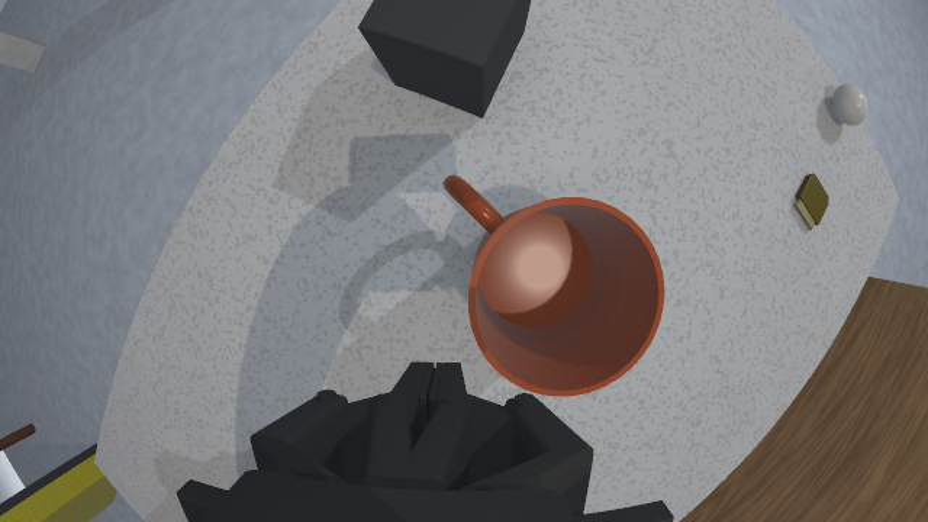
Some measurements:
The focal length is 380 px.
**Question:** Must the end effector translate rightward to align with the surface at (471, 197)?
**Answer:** Yes.

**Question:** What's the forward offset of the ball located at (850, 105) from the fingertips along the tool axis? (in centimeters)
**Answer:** Something like 10.7 cm.

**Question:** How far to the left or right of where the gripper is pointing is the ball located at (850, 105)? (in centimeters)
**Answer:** Maybe 37.4 cm to the right.

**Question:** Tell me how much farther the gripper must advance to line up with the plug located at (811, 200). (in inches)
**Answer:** 5.3 in in the pointing direction.

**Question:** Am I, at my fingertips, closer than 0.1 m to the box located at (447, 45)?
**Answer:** No.

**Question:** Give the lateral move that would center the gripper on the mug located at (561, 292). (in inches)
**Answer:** Approximately 3.0 in to the right.

